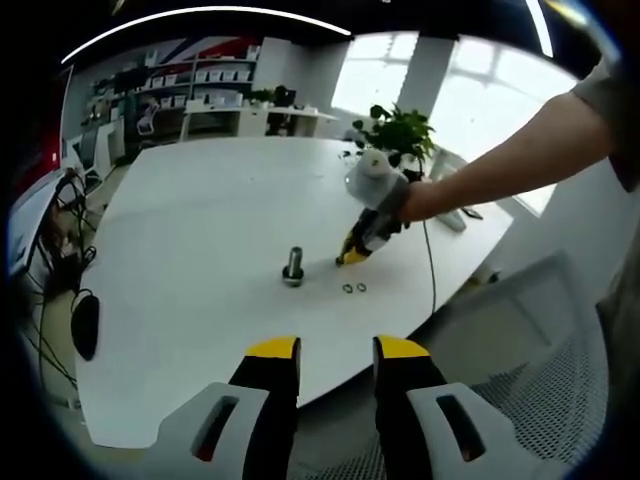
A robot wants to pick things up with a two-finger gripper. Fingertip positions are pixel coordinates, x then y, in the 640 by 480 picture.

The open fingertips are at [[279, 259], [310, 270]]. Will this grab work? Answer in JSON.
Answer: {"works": true}

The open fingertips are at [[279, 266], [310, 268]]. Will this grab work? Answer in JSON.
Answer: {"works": true}

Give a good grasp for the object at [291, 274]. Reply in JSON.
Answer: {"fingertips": [[275, 265], [313, 265]]}

